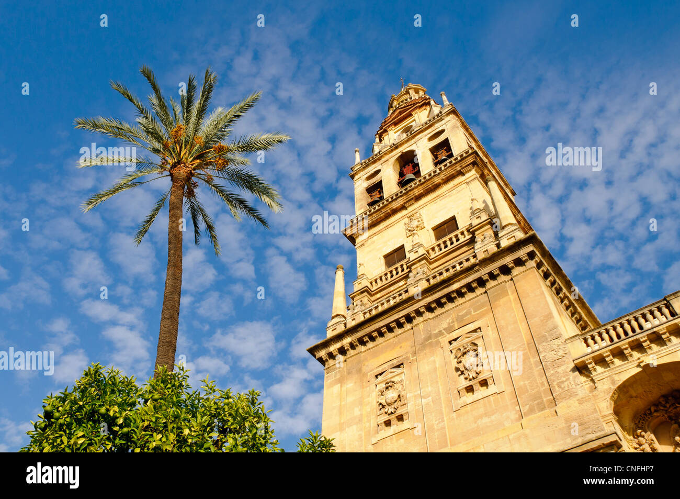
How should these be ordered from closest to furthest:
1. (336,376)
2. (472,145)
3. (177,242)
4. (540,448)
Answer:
(540,448)
(177,242)
(336,376)
(472,145)

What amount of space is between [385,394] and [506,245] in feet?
23.0

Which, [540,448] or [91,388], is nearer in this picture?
[91,388]

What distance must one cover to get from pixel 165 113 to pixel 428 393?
14.2m

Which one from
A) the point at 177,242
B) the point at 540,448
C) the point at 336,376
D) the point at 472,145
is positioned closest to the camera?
the point at 540,448

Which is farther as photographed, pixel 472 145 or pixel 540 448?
pixel 472 145

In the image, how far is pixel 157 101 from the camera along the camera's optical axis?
71.8ft

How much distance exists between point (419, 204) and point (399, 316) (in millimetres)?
8984

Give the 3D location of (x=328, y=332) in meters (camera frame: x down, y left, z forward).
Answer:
(3.66, 0.49, 24.91)

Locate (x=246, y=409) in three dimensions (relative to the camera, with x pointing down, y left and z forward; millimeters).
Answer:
(3817, 2239, 13508)

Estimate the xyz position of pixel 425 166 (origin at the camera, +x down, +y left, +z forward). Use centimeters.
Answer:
(-475, -485, 3234)

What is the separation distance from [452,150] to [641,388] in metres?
18.3

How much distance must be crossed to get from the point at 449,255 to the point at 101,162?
14709 millimetres

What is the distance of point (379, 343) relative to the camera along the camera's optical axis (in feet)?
74.9

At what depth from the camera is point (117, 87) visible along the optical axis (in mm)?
21609

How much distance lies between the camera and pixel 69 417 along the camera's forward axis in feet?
37.4

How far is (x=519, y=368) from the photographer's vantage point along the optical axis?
17.7 meters

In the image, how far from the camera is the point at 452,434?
1778cm

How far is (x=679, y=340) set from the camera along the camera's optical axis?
15.5 meters

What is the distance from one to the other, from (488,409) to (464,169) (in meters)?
14.6

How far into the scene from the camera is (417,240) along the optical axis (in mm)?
27062

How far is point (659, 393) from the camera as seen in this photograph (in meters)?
15.9

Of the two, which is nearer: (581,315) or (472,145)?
(581,315)
